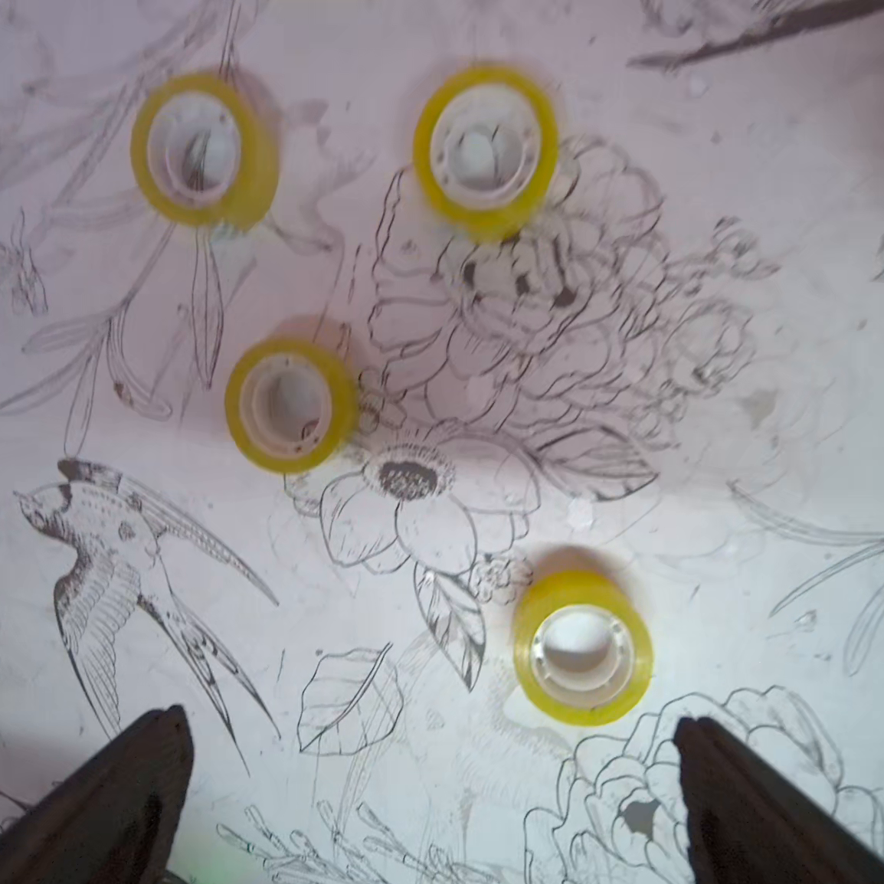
The forward offset of the tape roll at 581,640 from the gripper's fingertips along the gripper's axis is 3.3 in.
To center on the tape roll at 581,640, the arm must translate right.
